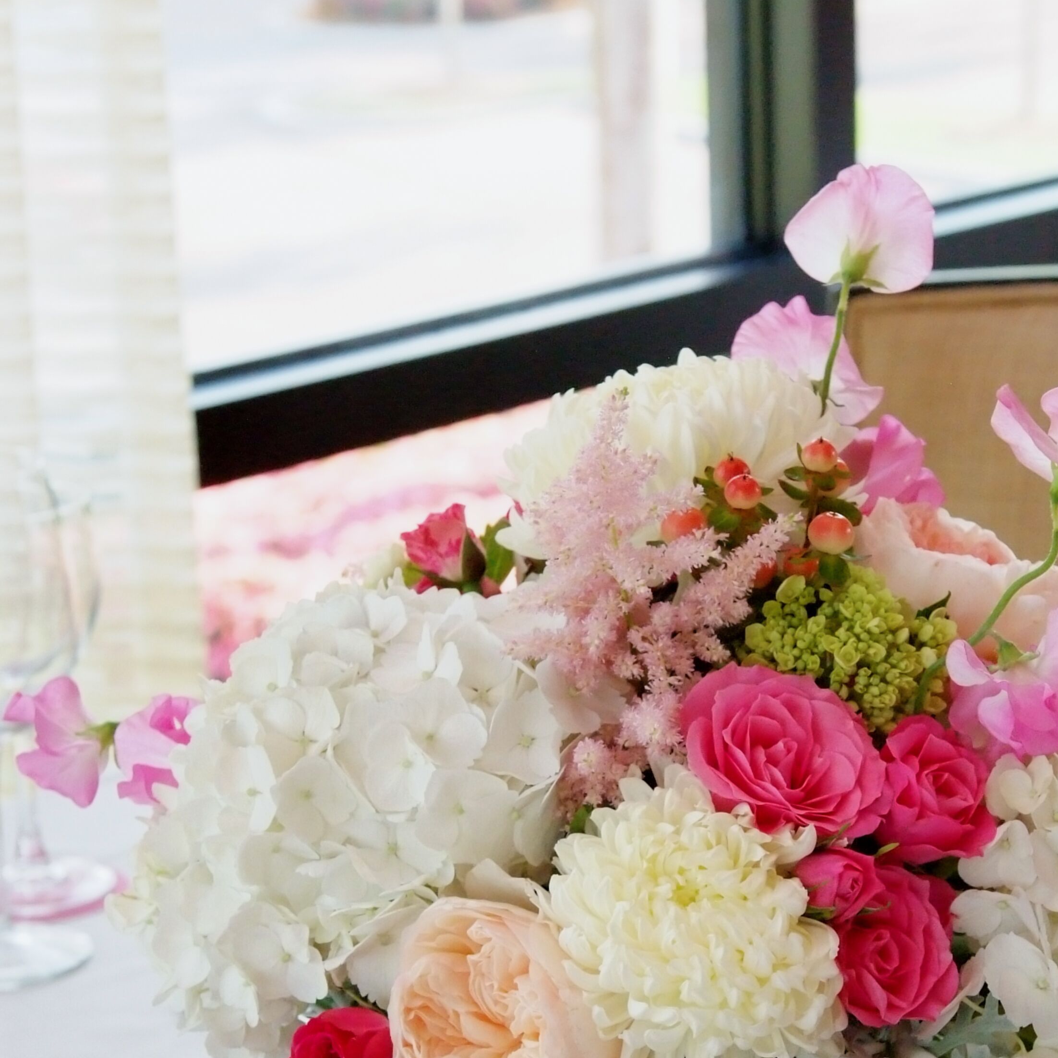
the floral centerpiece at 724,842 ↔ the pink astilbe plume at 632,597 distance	3.0 inches
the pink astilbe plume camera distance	38.4 inches
